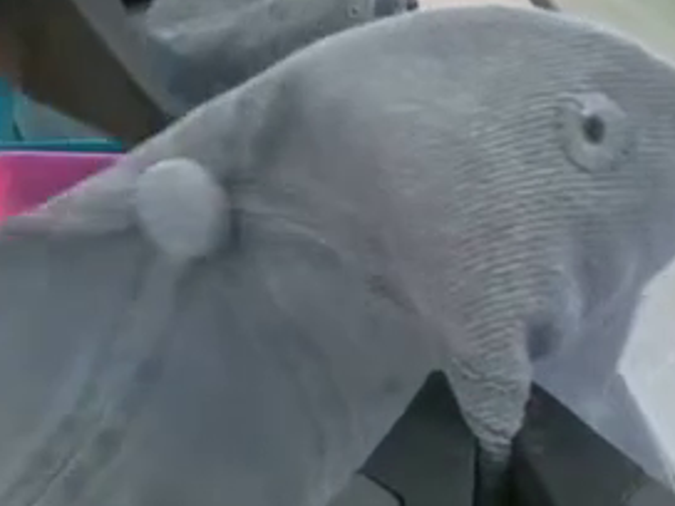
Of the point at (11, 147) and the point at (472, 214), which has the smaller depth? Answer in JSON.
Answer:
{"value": "point at (472, 214)"}
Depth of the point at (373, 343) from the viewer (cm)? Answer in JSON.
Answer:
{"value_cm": 12.0}
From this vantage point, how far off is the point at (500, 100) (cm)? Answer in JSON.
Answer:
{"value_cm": 10.3}
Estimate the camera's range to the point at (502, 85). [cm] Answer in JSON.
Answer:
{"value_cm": 10.4}
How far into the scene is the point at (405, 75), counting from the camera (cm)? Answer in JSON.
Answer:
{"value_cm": 10.8}
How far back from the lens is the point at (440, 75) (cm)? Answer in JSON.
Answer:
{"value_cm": 10.7}
